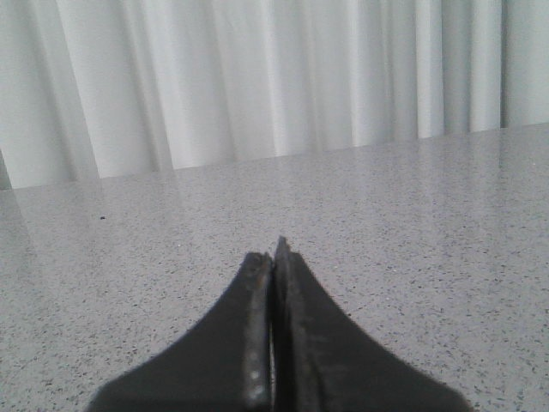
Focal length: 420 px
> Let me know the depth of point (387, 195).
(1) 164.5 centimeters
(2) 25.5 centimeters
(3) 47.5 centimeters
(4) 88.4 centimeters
(3) 47.5 centimeters
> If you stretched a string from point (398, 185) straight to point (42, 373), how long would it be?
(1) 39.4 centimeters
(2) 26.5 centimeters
(1) 39.4 centimeters
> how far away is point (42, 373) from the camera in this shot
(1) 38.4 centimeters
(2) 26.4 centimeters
(2) 26.4 centimeters
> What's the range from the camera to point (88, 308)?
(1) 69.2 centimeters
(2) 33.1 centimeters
(2) 33.1 centimeters
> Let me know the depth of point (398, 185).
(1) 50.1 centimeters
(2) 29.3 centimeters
(1) 50.1 centimeters
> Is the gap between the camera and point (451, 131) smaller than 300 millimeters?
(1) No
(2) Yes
(1) No
